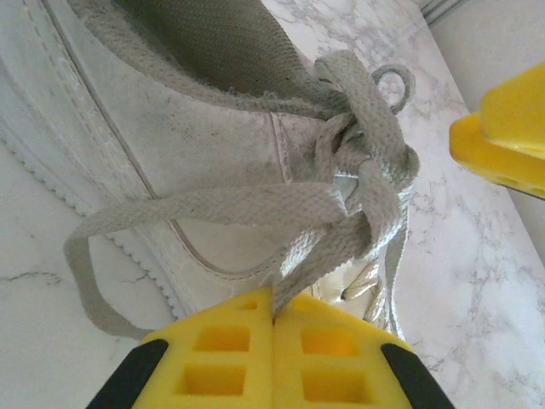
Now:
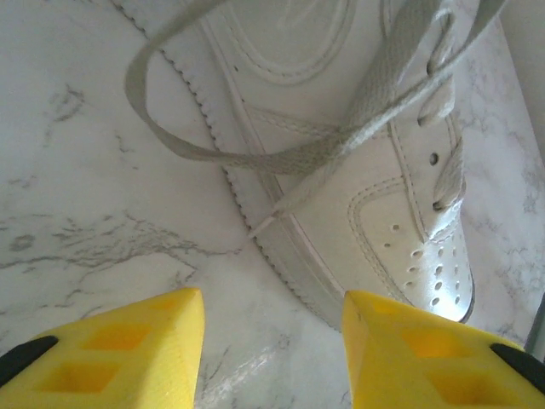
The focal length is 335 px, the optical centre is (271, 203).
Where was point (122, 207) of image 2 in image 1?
out of view
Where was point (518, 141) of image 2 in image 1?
[528, 275]
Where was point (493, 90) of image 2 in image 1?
[499, 233]
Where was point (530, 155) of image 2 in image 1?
[540, 284]
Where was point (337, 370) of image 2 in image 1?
out of view
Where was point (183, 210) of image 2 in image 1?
out of view
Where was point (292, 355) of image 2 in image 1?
out of view
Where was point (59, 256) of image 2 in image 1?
out of view
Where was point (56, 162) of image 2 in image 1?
out of view
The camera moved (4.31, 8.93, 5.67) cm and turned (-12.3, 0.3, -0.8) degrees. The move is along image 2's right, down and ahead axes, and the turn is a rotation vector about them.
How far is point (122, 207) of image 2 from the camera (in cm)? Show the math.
In image 1: out of view, so can't triangulate
Depth ~ 11.0 cm
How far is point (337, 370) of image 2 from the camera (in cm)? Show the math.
In image 1: out of view, so can't triangulate
Depth ~ 15.8 cm
